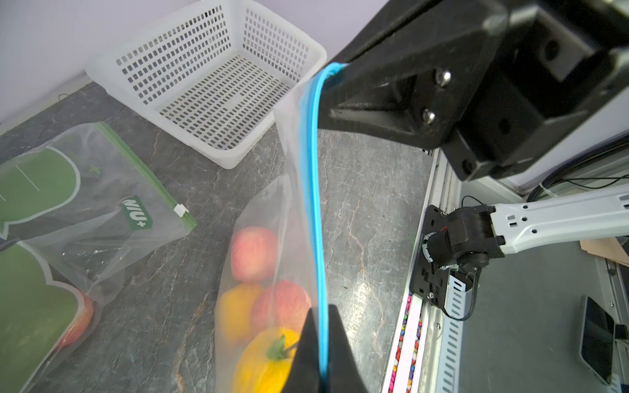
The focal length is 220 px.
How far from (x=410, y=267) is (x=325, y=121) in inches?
16.71

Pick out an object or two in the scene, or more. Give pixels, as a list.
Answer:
- peach [253,252]

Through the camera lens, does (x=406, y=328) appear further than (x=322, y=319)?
Yes

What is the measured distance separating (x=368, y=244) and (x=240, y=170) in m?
0.284

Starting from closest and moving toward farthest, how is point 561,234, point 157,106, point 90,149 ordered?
point 561,234 < point 90,149 < point 157,106

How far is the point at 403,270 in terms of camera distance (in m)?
0.431

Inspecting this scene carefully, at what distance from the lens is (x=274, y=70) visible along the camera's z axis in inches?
21.49

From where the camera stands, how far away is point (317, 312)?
0.083 metres

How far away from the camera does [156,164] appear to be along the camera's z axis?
391mm

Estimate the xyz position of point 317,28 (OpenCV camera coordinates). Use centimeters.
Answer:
(0.1, -37.7, 53.9)

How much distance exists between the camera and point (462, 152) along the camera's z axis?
0.100 metres

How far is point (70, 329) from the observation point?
0.245m

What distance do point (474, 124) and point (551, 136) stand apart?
0.083 feet

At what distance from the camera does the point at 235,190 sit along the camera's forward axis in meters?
0.409

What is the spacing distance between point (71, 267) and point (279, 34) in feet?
1.680

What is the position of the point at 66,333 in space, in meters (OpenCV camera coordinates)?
(-0.275, 0.143, 0.241)

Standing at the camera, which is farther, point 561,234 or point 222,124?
point 222,124

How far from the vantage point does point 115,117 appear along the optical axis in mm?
407
